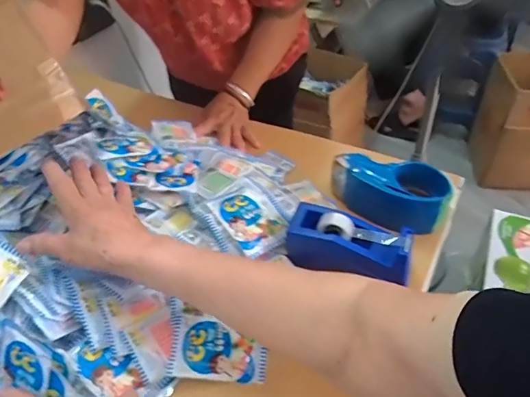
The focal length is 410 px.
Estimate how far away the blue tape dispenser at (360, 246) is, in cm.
51.0
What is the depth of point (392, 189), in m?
0.549
